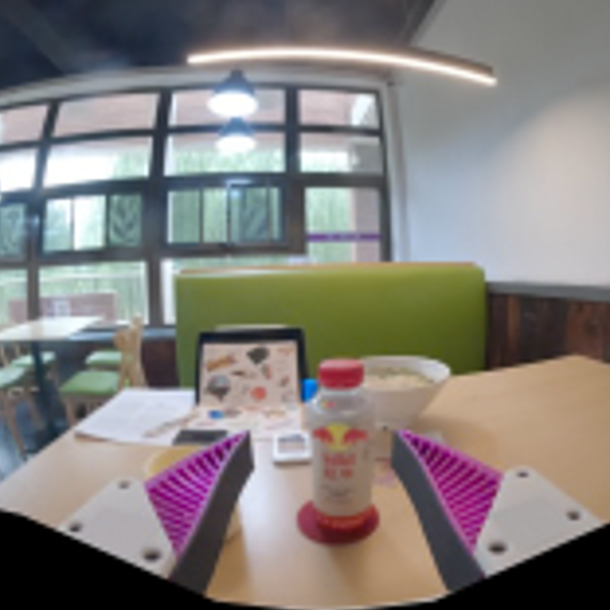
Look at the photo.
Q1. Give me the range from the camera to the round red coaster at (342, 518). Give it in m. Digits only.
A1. 0.290

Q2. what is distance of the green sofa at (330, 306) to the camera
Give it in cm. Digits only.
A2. 133.5

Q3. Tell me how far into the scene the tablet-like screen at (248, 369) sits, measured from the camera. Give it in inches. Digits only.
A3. 28.9

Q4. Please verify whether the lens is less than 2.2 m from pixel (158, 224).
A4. no

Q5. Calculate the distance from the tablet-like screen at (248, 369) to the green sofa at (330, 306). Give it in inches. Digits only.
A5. 25.8

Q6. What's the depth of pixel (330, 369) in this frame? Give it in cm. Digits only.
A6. 29.0

